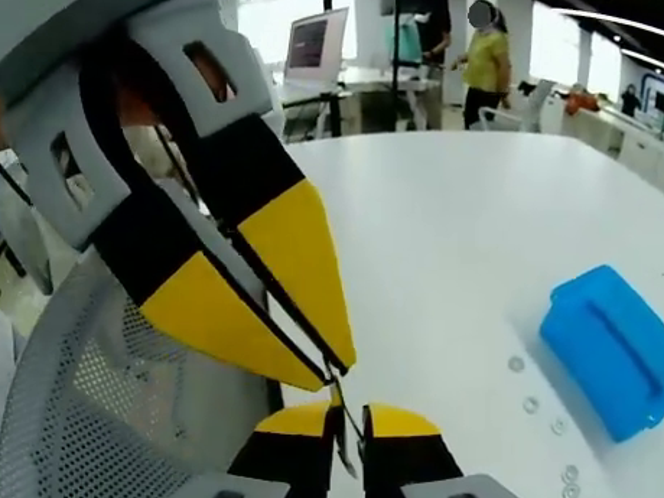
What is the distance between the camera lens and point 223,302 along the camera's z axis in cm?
6.3

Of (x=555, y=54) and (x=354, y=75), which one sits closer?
(x=354, y=75)

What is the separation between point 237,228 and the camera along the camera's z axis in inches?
2.50

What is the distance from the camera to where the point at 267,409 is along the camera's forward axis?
22.6cm

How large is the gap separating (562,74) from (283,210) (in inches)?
219.45

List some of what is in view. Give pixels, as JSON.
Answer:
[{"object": "tweezers", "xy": [350, 466]}, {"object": "mesh chair", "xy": [97, 451]}]

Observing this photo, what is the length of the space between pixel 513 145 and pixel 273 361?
2.891 ft

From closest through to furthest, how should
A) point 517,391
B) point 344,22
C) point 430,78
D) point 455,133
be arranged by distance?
point 517,391
point 344,22
point 455,133
point 430,78

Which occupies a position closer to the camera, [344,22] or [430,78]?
[344,22]

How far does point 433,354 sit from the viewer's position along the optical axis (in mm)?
249

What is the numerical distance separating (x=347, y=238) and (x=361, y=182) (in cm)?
17.1

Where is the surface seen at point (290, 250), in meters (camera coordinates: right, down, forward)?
(-0.009, 0.000, 0.066)

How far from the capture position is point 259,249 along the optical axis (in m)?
0.065

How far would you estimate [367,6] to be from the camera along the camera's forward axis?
11.184 ft

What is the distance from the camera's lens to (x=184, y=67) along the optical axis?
0.194 ft

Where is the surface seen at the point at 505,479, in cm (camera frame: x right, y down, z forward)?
(12.5, 16.9, 14.7)

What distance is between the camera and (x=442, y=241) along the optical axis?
0.377m

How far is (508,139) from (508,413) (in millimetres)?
814
